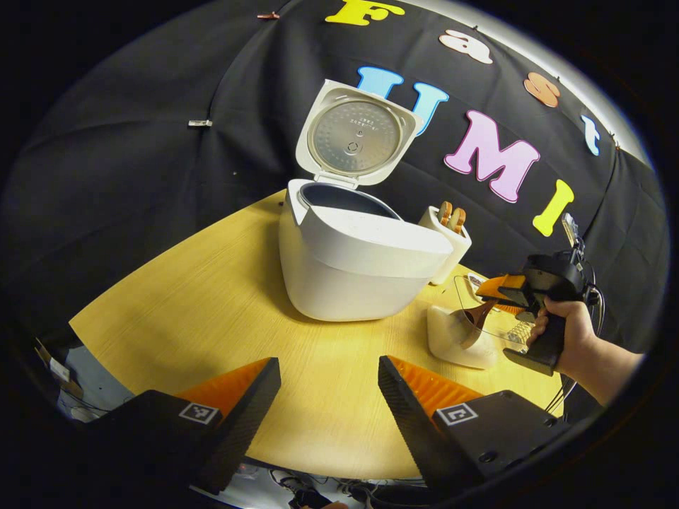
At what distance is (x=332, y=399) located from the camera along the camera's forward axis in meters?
0.232

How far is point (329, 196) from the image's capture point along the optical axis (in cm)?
46.6

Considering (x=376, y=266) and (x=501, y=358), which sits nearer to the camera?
(x=376, y=266)

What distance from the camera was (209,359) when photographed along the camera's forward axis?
21.7 centimetres

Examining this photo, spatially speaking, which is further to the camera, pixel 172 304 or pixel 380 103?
pixel 380 103

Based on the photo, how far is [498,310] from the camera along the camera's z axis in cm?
57.3

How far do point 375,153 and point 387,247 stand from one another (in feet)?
1.068

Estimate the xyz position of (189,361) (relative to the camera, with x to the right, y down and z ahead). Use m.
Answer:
(-0.180, 0.148, 0.201)

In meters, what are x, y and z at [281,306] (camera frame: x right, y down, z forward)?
(-0.092, 0.095, 0.345)

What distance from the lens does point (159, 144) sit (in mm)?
475

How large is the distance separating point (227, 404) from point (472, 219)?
909 mm

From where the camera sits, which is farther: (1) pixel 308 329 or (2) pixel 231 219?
(2) pixel 231 219

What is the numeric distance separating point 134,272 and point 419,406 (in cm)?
42.3

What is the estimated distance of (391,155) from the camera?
467 mm

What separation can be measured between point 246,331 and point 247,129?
77.9cm

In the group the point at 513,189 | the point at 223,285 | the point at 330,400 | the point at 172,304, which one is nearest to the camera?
the point at 330,400

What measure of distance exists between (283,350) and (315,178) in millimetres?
391

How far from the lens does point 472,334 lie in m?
0.340

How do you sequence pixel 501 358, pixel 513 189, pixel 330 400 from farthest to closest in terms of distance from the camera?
pixel 513 189
pixel 501 358
pixel 330 400

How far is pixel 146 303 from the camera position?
0.232 meters

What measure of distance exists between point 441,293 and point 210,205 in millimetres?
897

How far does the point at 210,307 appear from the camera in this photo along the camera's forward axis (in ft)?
0.933

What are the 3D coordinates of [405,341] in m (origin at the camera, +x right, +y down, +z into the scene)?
(0.121, 0.177, 0.368)
